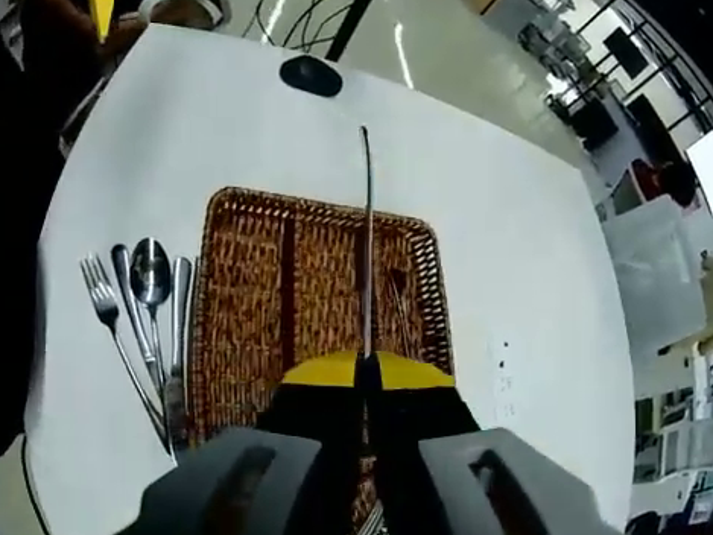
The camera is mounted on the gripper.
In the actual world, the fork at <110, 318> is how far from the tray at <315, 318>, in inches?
approximately 8.3 inches
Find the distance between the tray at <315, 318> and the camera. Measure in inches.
approximately 12.9 inches
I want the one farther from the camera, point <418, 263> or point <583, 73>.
point <583, 73>
